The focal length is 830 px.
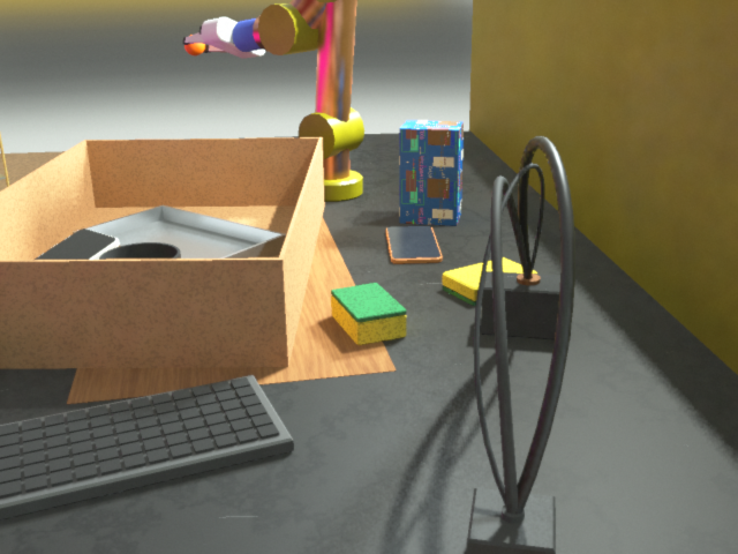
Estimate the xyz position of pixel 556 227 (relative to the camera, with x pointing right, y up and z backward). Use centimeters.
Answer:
(29.4, 7.7, -130.1)

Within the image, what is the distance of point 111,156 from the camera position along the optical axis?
139.7 centimetres

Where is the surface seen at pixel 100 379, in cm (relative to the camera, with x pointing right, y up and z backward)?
(-27.5, -10.5, -84.9)

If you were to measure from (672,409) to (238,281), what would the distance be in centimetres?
43.8

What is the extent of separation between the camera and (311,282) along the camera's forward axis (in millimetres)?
1096

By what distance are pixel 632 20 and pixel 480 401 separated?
66.4cm

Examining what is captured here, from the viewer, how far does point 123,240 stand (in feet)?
4.100

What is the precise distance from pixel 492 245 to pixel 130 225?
0.810 meters

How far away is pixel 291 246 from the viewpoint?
902mm

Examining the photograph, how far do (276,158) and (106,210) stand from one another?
30.4 cm

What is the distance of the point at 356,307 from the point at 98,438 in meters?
0.323

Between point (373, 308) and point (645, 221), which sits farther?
point (645, 221)

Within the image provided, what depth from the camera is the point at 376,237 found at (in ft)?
4.168

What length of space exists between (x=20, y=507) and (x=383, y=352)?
0.397 metres

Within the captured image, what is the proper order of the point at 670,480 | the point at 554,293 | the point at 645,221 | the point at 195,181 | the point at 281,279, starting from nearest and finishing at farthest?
the point at 670,480, the point at 281,279, the point at 554,293, the point at 645,221, the point at 195,181

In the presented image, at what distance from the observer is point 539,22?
4.731 ft

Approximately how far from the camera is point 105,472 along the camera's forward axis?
666 millimetres

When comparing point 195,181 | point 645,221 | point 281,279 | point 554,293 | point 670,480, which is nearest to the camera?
point 670,480

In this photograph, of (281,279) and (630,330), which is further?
(630,330)

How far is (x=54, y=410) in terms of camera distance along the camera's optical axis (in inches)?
31.20

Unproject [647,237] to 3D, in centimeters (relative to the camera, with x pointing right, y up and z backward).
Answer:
(35.0, 5.0, -104.0)

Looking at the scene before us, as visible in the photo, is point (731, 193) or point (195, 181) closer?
point (731, 193)

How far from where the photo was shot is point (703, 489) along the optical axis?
26.04 inches
